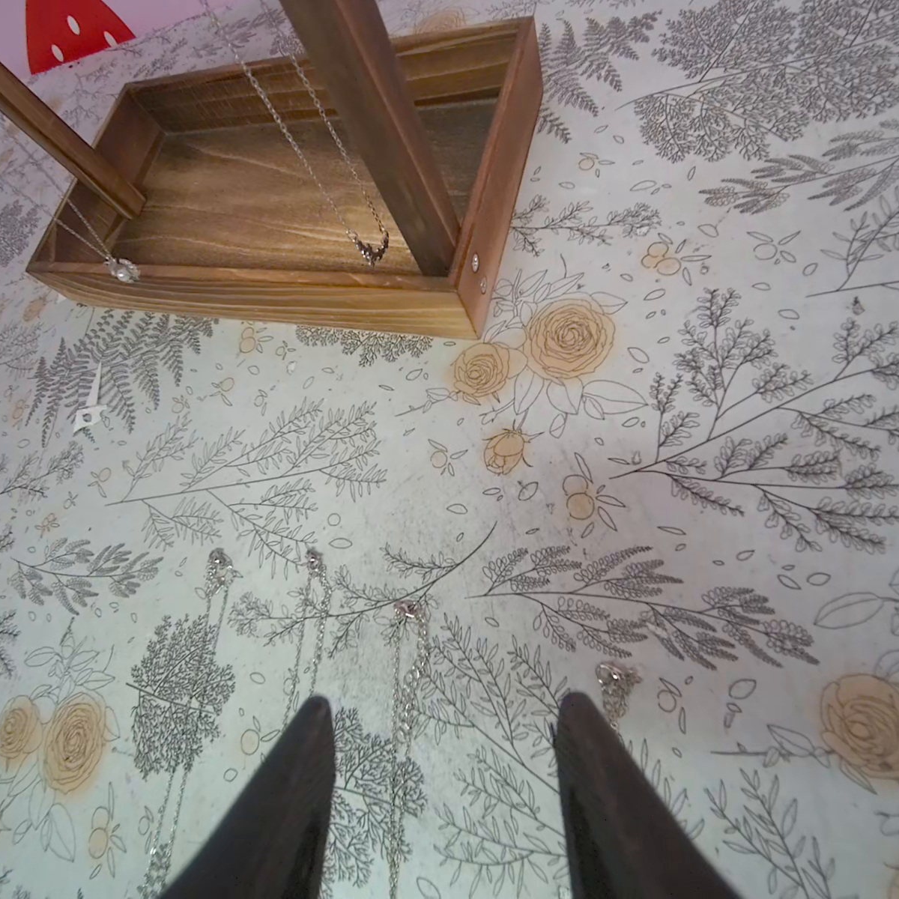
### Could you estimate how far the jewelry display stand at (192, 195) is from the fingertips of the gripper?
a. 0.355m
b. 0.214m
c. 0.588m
a.

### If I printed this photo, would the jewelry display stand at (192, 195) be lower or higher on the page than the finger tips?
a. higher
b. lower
a.

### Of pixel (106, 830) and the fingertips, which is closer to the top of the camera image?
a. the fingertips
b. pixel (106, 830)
a.

